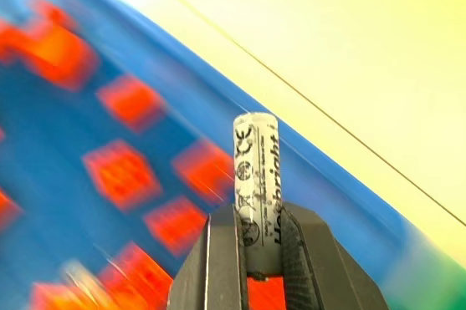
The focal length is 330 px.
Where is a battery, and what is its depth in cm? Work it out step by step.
Position in the image: (257, 144)
Endpoints: (255, 112), (260, 278)
Apparent size = sqrt((260 - 255)^2 + (278 - 112)^2) = 166 px
True size: about 4.8 cm
Distance from the camera = focal length * true size / apparent size = 330 * 4.8 / 166 = 9.5 cm
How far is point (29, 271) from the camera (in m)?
0.179
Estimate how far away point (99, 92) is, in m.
0.223
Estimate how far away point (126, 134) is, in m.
0.211
